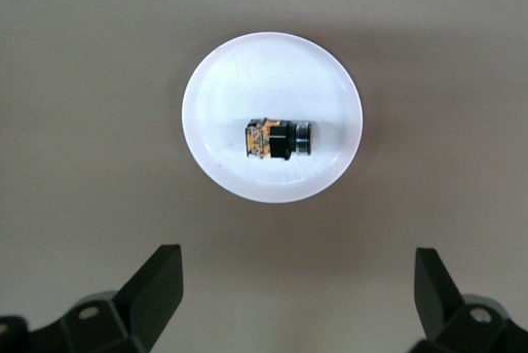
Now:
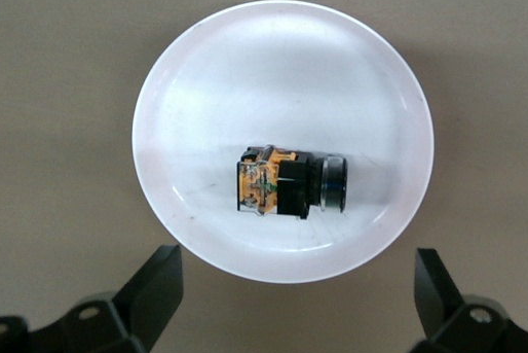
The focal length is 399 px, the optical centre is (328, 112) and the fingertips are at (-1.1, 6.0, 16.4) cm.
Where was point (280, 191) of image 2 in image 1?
[272, 144]
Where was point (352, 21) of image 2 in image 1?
[309, 43]
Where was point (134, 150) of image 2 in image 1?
[183, 125]
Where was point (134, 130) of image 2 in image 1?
[182, 112]
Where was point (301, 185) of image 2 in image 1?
[284, 139]
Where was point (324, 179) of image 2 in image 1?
[297, 136]
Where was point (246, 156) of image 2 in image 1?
[250, 124]
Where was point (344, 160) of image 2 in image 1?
[309, 124]
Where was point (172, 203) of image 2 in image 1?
[206, 156]
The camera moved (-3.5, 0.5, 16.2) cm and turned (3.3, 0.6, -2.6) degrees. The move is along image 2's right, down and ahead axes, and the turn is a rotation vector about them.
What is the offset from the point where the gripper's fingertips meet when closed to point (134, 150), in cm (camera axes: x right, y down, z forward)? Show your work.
Same point in image 1: (183, 125)
Lens distortion: small
Without the rotation = (183, 125) rotated by (-3.3, -0.6, 2.6) degrees = (177, 141)
Shift in x = 177 − 134 = 43 px
Pixels from centre = 177 − 328 = -151 px
Depth = (focal length × move right − pixels from centre × move ahead) / shift = (399 × (-3.5) − (-151) × 16.2) / 43 = (-1396.5 − (-2446.2)) / 43 = 1049.7 / 43 = 24.4 cm
Right of the camera = (x − centre x) × depth / focal length = (134 − 328) × 24.4 / 399 = -11.9 cm
Down from the camera = (y − centre y) × depth / focal length = (150 − 112) × 24.4 / 399 = 2.3 cm
Offset = (right, down, depth) − fingertips = (-11.9, 2.3, 24.4) − (-1.1, 6.0, 16.4) = (-10.8, -3.7, 8.0) cm
Would the fingertips close on that exact spot? no
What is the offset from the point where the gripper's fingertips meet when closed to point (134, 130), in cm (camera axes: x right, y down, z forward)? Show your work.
Same point in image 1: (182, 112)
Lens distortion: small
Without the rotation = (182, 112) rotated by (-3.3, -0.6, 2.6) degrees = (177, 128)
Shift in x = 177 − 134 = 43 px
Pixels from centre = 177 − 328 = -151 px
Depth = (focal length × move right − pixels from centre × move ahead) / shift = (399 × (-3.5) − (-151) × 16.2) / 43 = (-1396.5 − (-2446.2)) / 43 = 1049.7 / 43 = 24.4 cm
Right of the camera = (x − centre x) × depth / focal length = (134 − 328) × 24.4 / 399 = -11.9 cm
Down from the camera = (y − centre y) × depth / focal length = (130 − 112) × 24.4 / 399 = 1.1 cm
Offset = (right, down, depth) − fingertips = (-11.9, 1.1, 24.4) − (-1.1, 6.0, 16.4) = (-10.8, -4.9, 8.0) cm
Would the fingertips close on that exact spot? no
